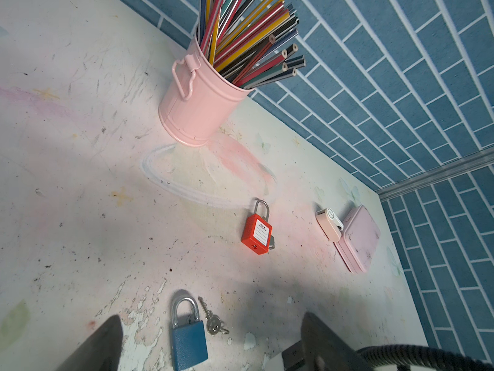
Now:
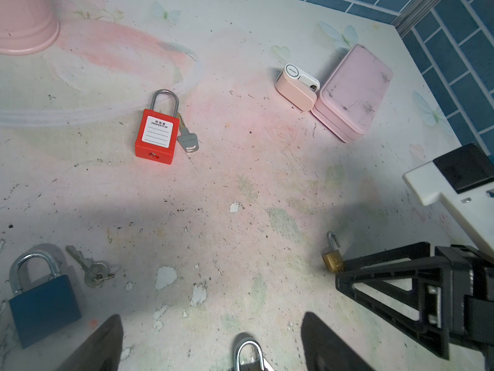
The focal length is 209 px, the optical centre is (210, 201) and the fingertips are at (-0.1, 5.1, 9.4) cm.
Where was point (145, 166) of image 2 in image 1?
[245, 250]
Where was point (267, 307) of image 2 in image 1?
out of view
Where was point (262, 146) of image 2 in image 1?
[307, 258]
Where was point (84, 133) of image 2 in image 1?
[215, 214]
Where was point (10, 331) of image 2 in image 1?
[162, 352]
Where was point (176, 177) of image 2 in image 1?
[260, 265]
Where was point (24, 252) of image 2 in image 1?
[176, 292]
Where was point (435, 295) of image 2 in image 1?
out of view
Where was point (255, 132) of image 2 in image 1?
[303, 246]
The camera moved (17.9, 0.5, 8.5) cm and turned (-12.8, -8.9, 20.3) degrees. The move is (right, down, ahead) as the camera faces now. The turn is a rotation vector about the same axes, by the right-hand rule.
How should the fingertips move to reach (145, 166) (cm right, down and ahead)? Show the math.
Same point in image 1: (245, 250)
Lens distortion: small
Corrected for the turn = (245, 250) rotated by (12.8, 8.9, -20.3) degrees = (285, 183)
Parallax in x = 285 - 145 = 140 px
Pixels from centre = 285 - 210 = 75 px
Depth = (focal length * move right - pixels from centre * move ahead) / parallax = (209 * 17.9 - 75 * 8.5) / 140 = (3741.1 - 637.5) / 140 = 3103.6 / 140 = 22.2 cm
Right of the camera = (x - centre x) * depth / focal length = (145 - 210) * 22.2 / 209 = -6.9 cm
Down from the camera = (y - centre y) * depth / focal length = (166 - 201) * 22.2 / 209 = -3.7 cm
From the fingertips = (right, down, depth) - fingertips = (-6.9, -3.7, 22.2) - (-0.1, 5.1, 9.4) = (-6.8, -8.8, 12.8) cm
Between the fingers? no
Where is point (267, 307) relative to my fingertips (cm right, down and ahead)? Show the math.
Same point in image 1: out of view, so can't triangulate
Estimated depth ~ 21.4 cm
Right of the camera ~ 5.9 cm
Down from the camera ~ 10.0 cm
From the fingertips = (right, down, depth) - fingertips = (5.9, 10.0, 21.4) - (-0.1, 5.1, 9.4) = (6.0, 4.9, 12.0) cm
Between the fingers? no
